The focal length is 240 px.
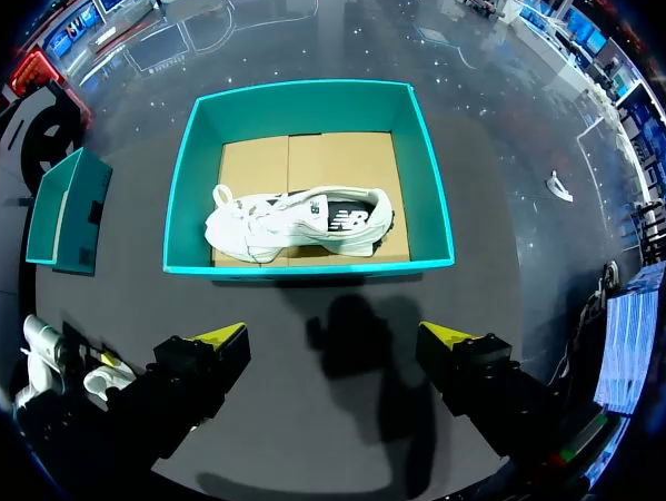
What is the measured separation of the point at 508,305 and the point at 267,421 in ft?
1.74

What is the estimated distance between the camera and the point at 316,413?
1.134ft

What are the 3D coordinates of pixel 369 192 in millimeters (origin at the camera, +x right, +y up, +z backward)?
(48, 76, -298)

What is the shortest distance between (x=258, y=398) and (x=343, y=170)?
0.45m

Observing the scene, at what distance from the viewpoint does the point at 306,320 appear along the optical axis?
1.239 ft

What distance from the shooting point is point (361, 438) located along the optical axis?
0.34 metres

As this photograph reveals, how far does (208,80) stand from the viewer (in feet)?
1.56

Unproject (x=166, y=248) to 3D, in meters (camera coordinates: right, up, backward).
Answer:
(-0.216, 0.000, -0.251)

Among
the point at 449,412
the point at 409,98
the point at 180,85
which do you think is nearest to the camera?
the point at 409,98

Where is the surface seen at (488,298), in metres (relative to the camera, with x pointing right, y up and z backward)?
(0.309, -0.099, -0.390)

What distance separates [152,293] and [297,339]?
12.32 inches

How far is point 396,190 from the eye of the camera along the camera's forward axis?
16.52 inches

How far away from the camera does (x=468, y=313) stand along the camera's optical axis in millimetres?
384

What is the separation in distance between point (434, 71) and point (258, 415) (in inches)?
37.47

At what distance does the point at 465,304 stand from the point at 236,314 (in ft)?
1.37

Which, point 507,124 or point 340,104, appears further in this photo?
point 507,124

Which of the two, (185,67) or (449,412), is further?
(185,67)

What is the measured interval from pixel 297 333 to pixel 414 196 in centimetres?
29.6

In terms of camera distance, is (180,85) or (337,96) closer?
(337,96)

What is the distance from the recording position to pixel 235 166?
0.42m

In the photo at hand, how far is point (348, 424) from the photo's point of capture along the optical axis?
1.122 feet

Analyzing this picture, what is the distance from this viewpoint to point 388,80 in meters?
0.48

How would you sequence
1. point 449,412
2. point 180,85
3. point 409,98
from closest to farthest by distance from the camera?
1. point 409,98
2. point 449,412
3. point 180,85
